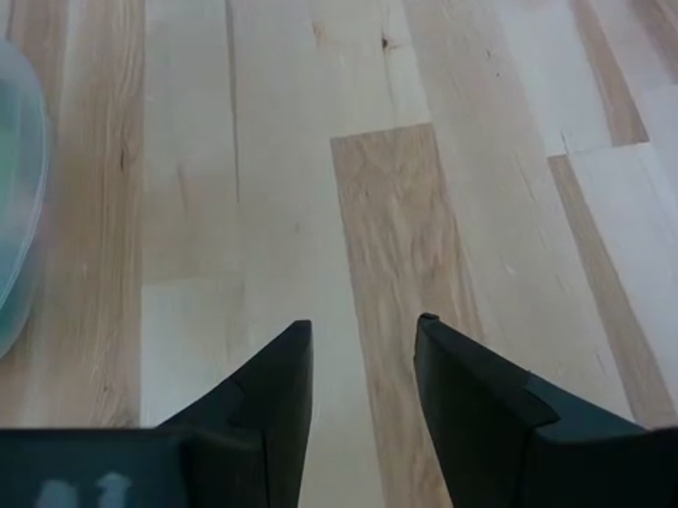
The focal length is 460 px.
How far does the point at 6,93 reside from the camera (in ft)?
0.545

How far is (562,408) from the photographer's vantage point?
0.064 meters

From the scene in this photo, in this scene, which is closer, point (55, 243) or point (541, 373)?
point (541, 373)

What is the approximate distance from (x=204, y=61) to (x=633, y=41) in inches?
7.98

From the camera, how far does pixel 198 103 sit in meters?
0.218

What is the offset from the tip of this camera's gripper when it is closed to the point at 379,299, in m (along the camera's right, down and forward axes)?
(0.011, -0.002, 0.071)

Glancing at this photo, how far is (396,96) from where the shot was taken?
0.213 m

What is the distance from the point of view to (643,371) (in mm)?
167

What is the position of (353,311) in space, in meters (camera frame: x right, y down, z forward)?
(0.006, 0.022, 0.180)

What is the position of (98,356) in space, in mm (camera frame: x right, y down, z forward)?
(-97, 41, 179)

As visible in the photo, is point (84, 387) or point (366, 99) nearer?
point (84, 387)

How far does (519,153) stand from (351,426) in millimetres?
133

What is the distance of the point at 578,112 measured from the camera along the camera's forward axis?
0.671ft

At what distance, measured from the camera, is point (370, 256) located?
18.7 centimetres

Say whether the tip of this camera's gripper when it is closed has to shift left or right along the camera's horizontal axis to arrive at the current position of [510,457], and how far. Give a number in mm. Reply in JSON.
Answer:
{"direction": "right", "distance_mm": 18}

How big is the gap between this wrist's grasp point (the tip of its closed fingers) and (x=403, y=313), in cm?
7.2

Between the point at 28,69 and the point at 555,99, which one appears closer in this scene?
the point at 28,69

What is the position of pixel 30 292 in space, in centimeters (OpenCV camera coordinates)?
(-11.9, 1.5, 16.9)

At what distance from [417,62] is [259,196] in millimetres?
99

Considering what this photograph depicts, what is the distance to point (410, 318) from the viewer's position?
0.583 feet

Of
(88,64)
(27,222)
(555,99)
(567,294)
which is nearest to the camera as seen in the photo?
(27,222)

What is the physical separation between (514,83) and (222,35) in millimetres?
145

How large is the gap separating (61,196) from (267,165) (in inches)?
3.83

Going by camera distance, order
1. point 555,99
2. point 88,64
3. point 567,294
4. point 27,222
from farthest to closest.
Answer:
point 88,64, point 555,99, point 567,294, point 27,222

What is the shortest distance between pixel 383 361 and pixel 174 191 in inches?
4.63

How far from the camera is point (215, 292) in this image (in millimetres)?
185

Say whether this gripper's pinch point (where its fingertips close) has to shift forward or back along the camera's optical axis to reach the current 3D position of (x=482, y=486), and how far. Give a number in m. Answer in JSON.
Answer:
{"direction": "back", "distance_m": 0.037}
